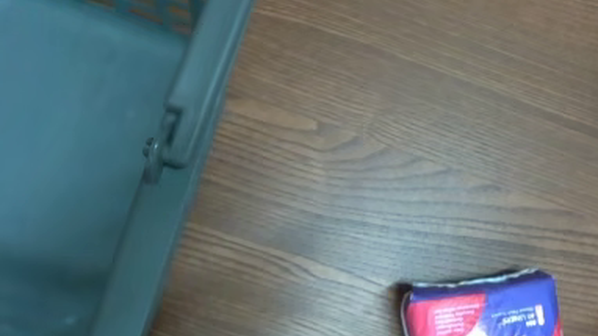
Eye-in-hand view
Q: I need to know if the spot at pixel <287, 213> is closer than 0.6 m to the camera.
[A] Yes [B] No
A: A
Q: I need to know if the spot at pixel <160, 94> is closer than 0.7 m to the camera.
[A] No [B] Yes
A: B
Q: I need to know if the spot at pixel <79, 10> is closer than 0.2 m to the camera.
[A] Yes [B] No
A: B
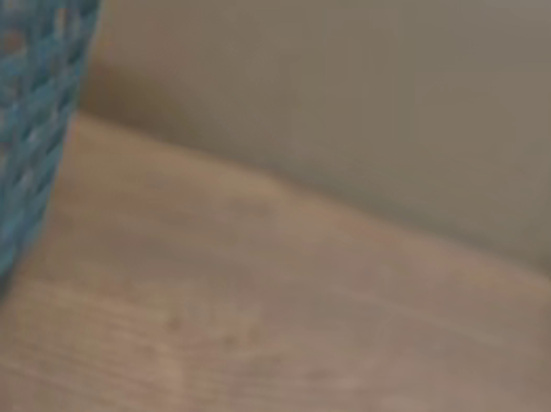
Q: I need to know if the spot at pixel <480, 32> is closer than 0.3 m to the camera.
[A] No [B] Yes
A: A
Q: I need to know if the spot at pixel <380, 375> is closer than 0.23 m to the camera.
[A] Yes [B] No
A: B
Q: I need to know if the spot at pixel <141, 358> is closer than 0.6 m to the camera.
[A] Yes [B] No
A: A
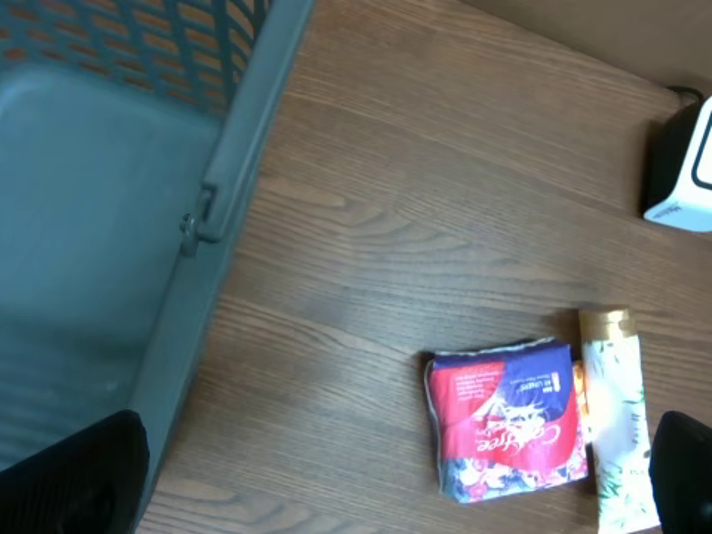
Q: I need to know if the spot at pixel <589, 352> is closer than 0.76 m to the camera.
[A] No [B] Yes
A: B
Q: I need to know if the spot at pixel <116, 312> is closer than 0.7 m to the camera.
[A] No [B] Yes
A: B
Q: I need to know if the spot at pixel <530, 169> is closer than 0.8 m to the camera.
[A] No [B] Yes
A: B
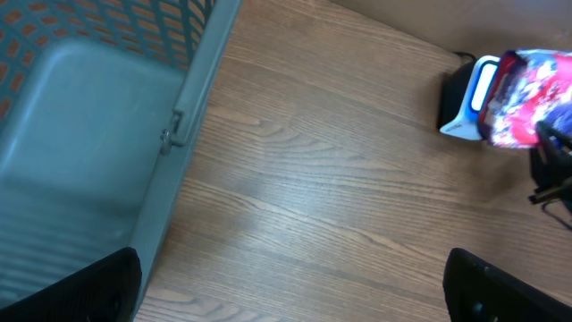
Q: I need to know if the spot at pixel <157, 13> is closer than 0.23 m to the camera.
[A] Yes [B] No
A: B
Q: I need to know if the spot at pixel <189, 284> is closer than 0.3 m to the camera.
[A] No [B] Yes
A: A
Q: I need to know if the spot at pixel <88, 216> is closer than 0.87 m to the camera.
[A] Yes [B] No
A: A
